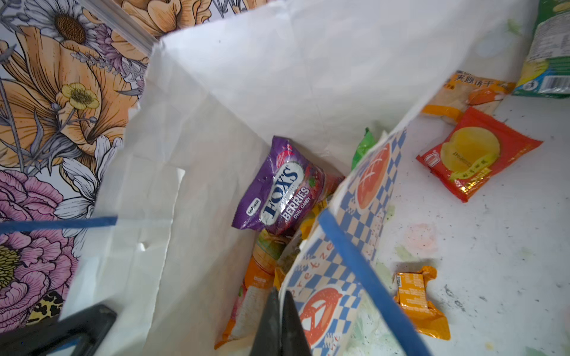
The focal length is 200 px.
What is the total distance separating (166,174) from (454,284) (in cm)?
36.6

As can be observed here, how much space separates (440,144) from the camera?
298mm

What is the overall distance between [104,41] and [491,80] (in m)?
0.830

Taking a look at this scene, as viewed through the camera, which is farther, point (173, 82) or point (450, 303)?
point (450, 303)

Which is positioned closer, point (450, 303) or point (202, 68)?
point (202, 68)

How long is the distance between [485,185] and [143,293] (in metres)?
0.415

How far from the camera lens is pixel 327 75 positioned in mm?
129

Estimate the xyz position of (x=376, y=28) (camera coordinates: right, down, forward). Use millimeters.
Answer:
(45, -69, 92)

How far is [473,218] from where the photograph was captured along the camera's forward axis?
27.3cm

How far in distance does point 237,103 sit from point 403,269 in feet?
1.026

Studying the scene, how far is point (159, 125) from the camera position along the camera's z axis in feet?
0.491

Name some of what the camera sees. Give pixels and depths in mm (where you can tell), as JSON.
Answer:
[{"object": "blue cord handle", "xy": [360, 271]}, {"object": "small orange sachet", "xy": [419, 296], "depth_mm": 267}, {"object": "red packet", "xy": [475, 154], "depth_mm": 271}, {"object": "pale orange packet", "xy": [462, 93], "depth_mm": 301}]

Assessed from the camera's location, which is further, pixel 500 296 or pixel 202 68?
pixel 500 296

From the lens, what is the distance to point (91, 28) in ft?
1.649

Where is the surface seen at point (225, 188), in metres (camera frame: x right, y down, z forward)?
(-0.059, 0.000, 0.218)

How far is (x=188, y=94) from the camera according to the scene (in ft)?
0.527

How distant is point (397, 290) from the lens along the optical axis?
0.283 metres

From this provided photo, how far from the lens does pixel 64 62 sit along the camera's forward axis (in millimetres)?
463
